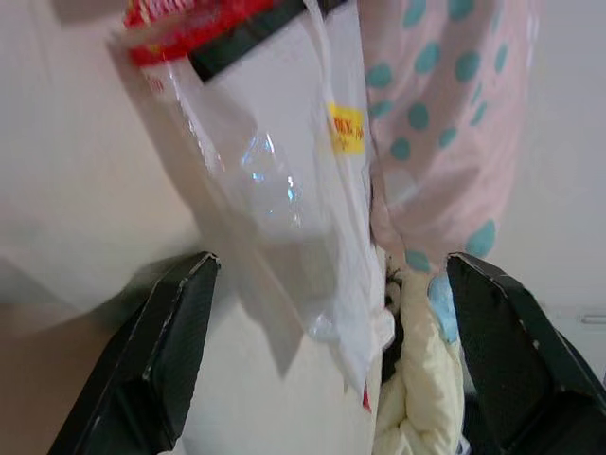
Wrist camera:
the surface at [544, 336] depth ... 7.1 cm.
the surface at [525, 295] depth (from camera) ... 8.0 cm.
the surface at [50, 86] distance from viewpoint ... 7.0 cm.
